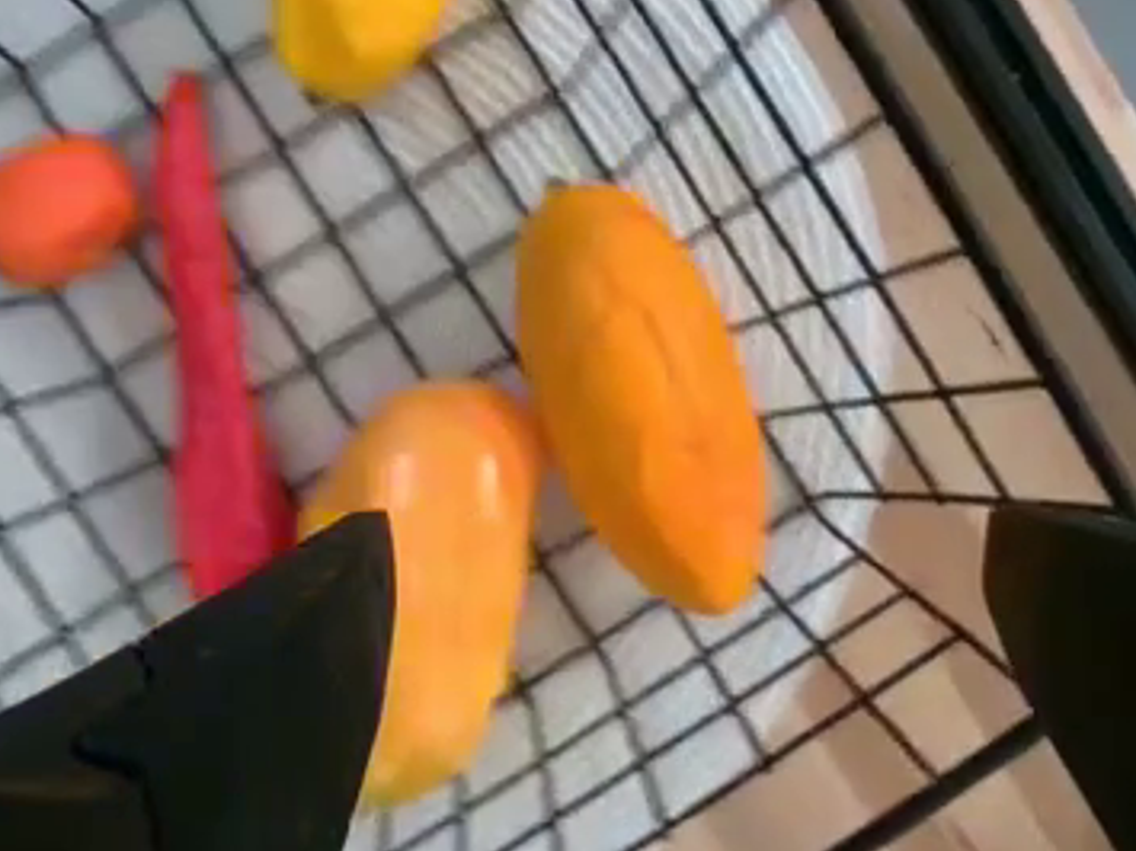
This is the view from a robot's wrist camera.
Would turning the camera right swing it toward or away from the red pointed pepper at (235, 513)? away from
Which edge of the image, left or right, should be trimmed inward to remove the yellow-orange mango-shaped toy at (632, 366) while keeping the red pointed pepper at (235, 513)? right
